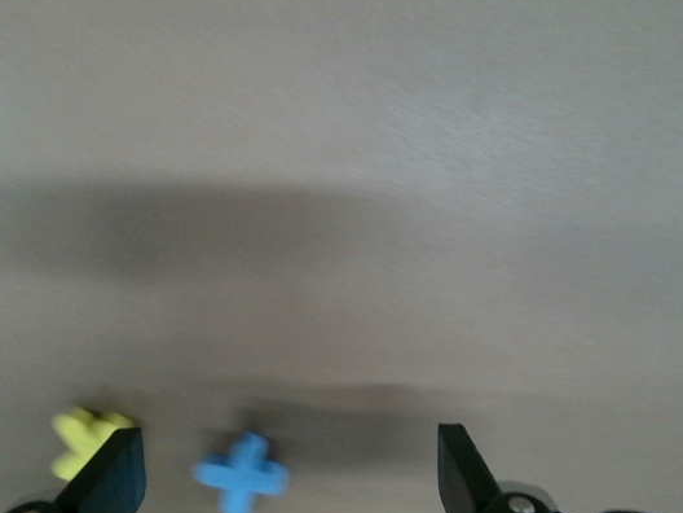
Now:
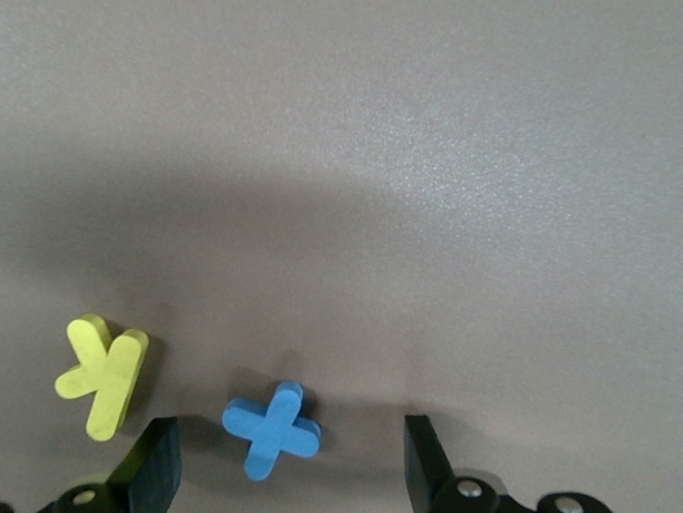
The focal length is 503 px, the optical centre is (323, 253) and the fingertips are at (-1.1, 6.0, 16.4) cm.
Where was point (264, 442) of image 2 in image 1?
[236, 488]
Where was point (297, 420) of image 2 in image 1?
[266, 464]
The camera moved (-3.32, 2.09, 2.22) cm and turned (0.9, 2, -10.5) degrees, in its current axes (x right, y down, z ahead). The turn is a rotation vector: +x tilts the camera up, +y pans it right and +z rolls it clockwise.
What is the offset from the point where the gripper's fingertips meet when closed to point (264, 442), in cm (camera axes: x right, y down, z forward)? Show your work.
Match in image 1: (236, 488)
Lens distortion: small
Without the rotation = (236, 488) rotated by (-0.9, -2, 10.5) degrees = (174, 478)
Disparity in x = 174 - 264 = -90 px
Pixels from centre = 174 - 323 = -149 px
Depth = (focal length * move right - pixels from centre * move ahead) / disparity = (503 * (-3.32) - (-149) * 2.22) / (-90) = (-1669.96 - (-330.78)) / (-90) = -1339.18 / (-90) = 14.9 cm
Right of the camera = (x - centre x) * depth / focal length = (264 - 323) * 14.9 / 503 = -1.7 cm
Down from the camera = (y - centre y) * depth / focal length = (442 - 253) * 14.9 / 503 = 5.6 cm
From the fingertips = (right, down, depth) - fingertips = (-1.7, 5.6, 14.9) - (-1.1, 6.0, 16.4) = (-0.6, -0.4, -1.5) cm
Between the fingers? yes
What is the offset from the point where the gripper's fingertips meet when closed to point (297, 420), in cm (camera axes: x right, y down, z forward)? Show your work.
Match in image 1: (266, 464)
Lens distortion: small
Without the rotation = (266, 464) rotated by (-0.9, -2, 10.5) degrees = (209, 459)
Disparity in x = 209 - 297 = -88 px
Pixels from centre = 209 - 323 = -114 px
Depth = (focal length * move right - pixels from centre * move ahead) / disparity = (503 * (-3.32) - (-114) * 2.22) / (-88) = (-1669.96 - (-253.08)) / (-88) = -1416.88 / (-88) = 16.1 cm
Right of the camera = (x - centre x) * depth / focal length = (297 - 323) * 16.1 / 503 = -0.8 cm
Down from the camera = (y - centre y) * depth / focal length = (420 - 253) * 16.1 / 503 = 5.3 cm
From the fingertips = (right, down, depth) - fingertips = (-0.8, 5.3, 16.1) - (-1.1, 6.0, 16.4) = (0.3, -0.7, -0.3) cm
Between the fingers? yes
